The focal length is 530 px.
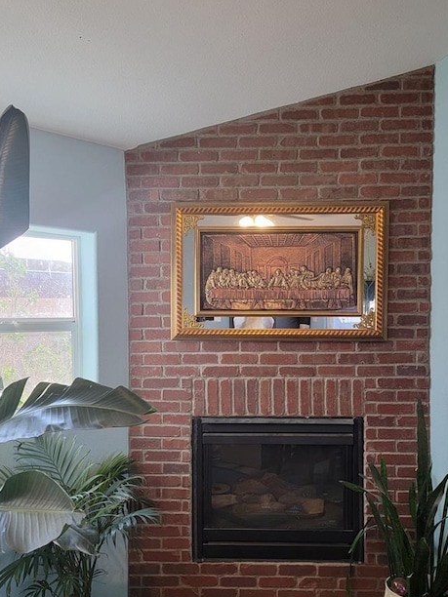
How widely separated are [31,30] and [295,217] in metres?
1.36

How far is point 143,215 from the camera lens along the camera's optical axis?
280 cm

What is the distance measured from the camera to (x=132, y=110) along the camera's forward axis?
2.48 m

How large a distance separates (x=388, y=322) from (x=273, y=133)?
1.11 meters

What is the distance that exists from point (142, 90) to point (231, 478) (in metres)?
1.91

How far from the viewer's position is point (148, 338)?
109 inches

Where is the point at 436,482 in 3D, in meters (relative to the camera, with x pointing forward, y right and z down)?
(2.57, 1.07, 0.92)

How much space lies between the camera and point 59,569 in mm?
2145

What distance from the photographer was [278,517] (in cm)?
273

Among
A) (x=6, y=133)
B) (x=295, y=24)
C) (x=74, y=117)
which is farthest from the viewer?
(x=74, y=117)

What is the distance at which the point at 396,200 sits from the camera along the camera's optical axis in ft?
8.67

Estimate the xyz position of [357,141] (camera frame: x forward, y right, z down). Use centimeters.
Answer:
(267, 66, -77)

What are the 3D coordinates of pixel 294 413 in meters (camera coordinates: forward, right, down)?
(2.65, 0.36, 0.58)

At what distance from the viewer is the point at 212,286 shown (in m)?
2.72

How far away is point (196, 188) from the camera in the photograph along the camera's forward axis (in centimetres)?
276

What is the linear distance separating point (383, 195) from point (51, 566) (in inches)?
89.0

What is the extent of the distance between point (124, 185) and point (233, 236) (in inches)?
25.1

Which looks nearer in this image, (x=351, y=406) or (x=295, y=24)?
(x=295, y=24)

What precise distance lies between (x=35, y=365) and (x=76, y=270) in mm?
521

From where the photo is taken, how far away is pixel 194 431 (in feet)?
8.90

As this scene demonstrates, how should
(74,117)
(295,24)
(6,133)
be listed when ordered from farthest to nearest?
(74,117), (295,24), (6,133)

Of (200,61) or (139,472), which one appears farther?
(139,472)

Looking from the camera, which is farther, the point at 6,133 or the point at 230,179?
the point at 230,179
